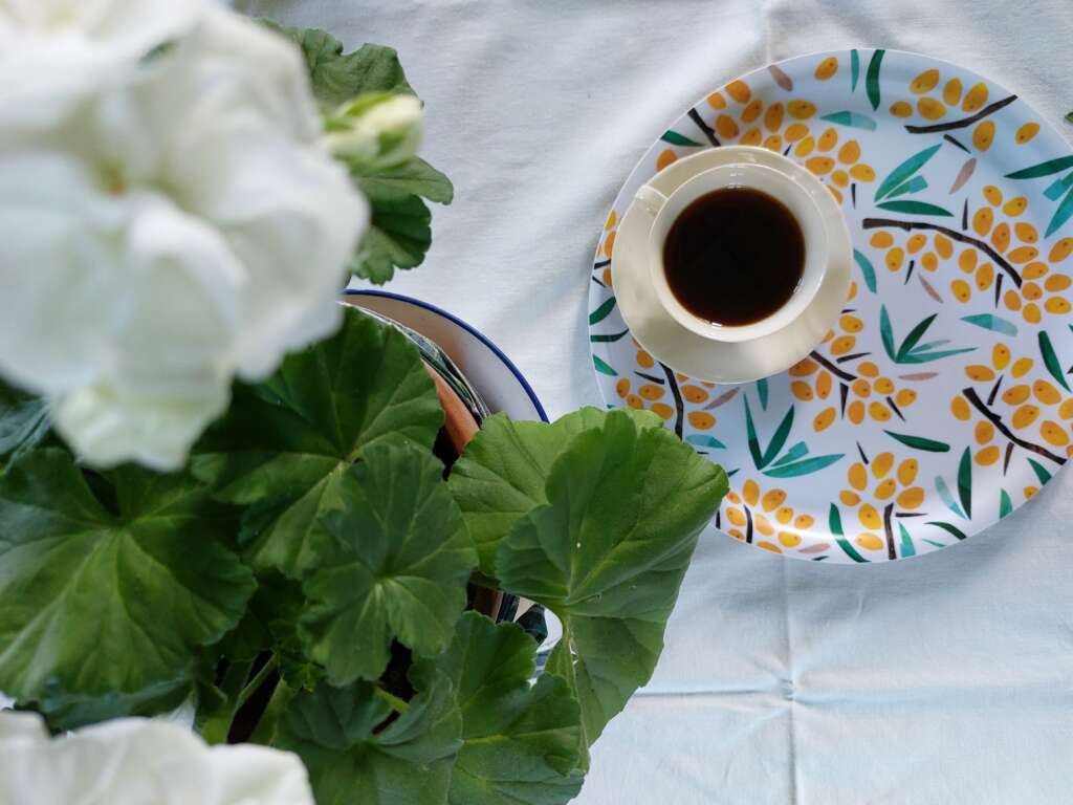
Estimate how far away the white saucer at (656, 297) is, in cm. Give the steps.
Edges: (610, 264), (854, 264)
Physical size ≈ 17.4 cm
Apparent size = 854 - 610 = 244 px
Focal length ≈ 990 px
Distance = focal length · physical size / apparent size = 990 · 17.4 / 244 = 70.6 cm
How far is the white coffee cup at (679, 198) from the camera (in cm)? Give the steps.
Edges: (646, 244), (848, 244)
Physical size ≈ 14.4 cm
Apparent size = 848 - 646 = 202 px
Distance = focal length · physical size / apparent size = 990 · 14.4 / 202 = 70.6 cm
